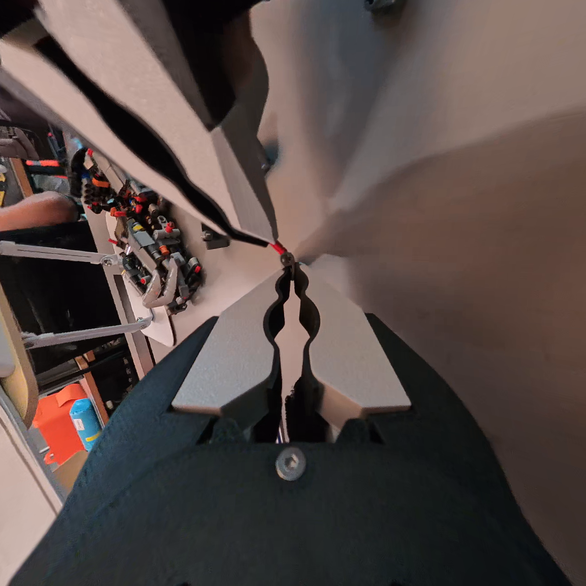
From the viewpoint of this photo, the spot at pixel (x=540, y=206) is 91 mm away.
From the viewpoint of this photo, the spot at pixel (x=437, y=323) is 125 mm away.
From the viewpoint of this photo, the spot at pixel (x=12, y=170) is 1194 mm away.
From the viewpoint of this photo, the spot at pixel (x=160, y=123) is 72 mm away.
